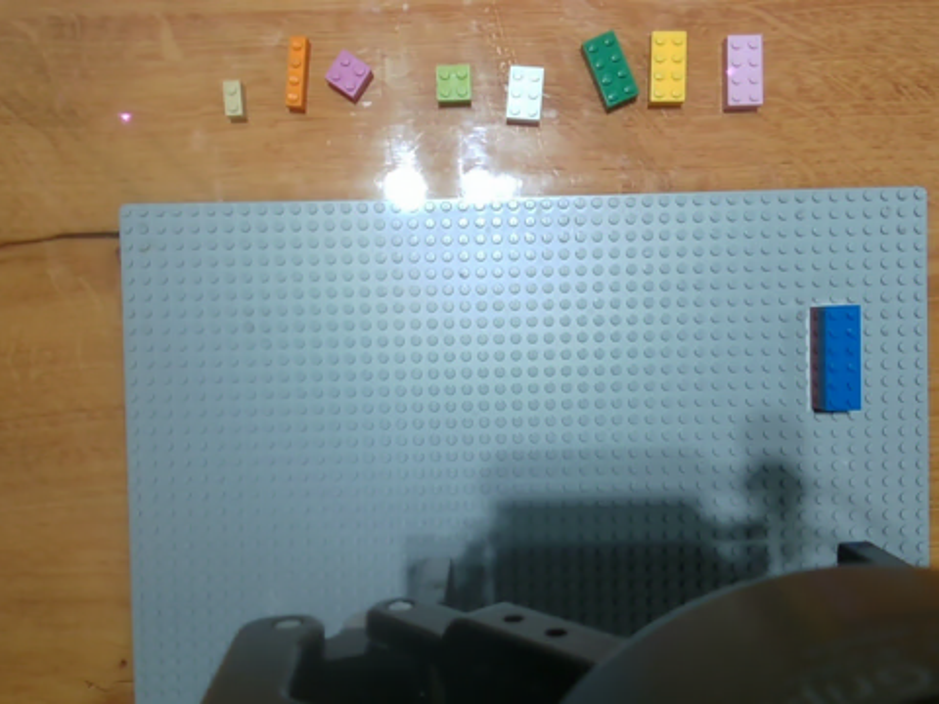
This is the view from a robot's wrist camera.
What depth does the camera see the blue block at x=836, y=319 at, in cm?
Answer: 40.5
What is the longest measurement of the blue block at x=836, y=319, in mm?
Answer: 48
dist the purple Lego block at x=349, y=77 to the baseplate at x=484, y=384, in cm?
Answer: 15.7
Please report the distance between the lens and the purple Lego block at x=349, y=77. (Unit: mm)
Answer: 413
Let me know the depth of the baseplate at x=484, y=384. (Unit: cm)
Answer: 42.4
